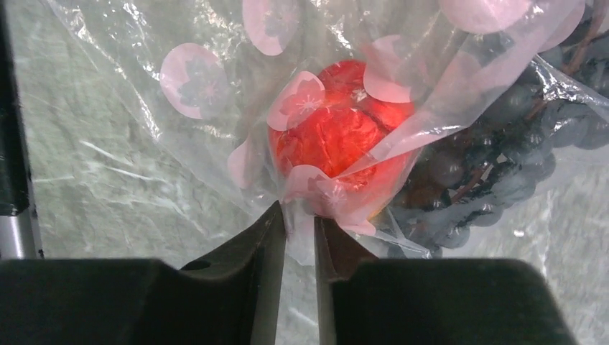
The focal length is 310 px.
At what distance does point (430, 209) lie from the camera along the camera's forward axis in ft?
0.483

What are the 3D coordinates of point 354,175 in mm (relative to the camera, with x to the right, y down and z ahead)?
(17, 2, 120)

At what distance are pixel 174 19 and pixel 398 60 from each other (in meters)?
0.097

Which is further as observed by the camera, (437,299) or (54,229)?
(54,229)

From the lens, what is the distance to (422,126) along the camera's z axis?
11.6cm

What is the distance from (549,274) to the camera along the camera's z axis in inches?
8.64

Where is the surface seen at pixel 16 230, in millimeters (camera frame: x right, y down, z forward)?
(-151, 30, 159)

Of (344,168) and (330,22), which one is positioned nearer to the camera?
(344,168)

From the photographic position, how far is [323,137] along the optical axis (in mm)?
117

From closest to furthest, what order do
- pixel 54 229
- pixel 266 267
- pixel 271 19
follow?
pixel 266 267, pixel 271 19, pixel 54 229

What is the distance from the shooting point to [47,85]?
13.7cm

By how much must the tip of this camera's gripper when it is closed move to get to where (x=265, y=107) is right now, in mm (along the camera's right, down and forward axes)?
(-16, -49, 2)

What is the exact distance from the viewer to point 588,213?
0.203 m

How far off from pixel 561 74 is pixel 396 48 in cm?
7.2

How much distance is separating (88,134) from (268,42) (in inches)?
3.76

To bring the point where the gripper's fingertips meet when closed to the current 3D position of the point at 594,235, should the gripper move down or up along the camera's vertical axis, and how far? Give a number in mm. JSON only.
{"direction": "down", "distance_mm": 25}

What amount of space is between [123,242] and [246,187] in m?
0.076

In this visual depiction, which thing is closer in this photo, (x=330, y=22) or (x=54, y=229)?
(x=330, y=22)

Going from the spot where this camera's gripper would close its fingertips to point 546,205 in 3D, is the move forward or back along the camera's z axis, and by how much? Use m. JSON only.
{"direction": "forward", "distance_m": 0.047}

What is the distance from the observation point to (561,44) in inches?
5.18

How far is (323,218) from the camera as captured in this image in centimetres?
11.9

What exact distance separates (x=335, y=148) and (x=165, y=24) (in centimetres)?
9.2

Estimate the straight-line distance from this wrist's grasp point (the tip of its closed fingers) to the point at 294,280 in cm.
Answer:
6.6

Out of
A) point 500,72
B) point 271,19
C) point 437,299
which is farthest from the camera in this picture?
point 271,19

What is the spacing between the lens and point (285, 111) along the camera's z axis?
12.1 centimetres

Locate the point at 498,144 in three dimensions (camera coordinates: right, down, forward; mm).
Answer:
(82, -11, 136)

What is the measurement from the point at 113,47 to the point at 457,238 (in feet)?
0.609
